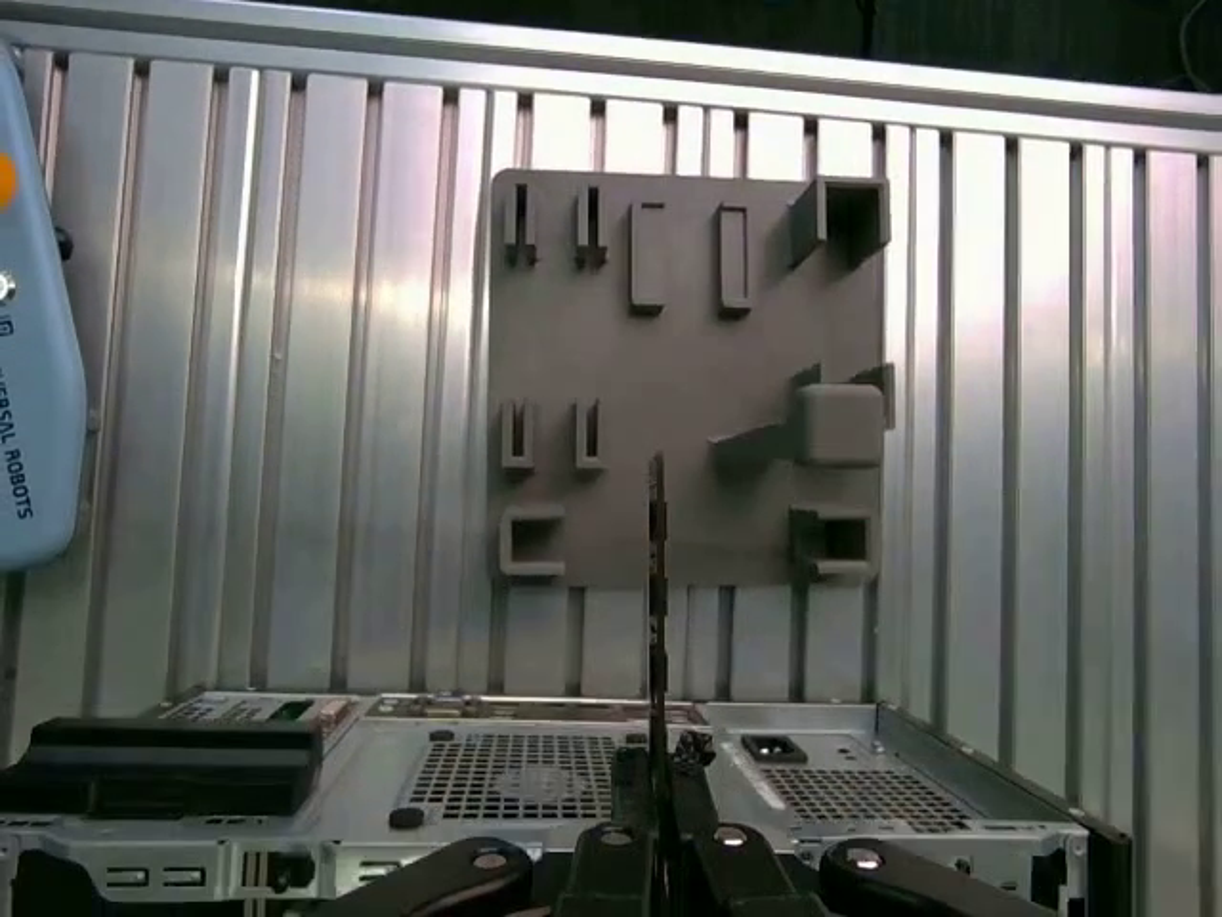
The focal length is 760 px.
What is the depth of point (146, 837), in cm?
21.2
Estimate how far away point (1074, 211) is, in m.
0.43
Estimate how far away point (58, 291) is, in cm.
33.6
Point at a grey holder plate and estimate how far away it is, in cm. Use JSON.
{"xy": [663, 306], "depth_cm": 38.8}
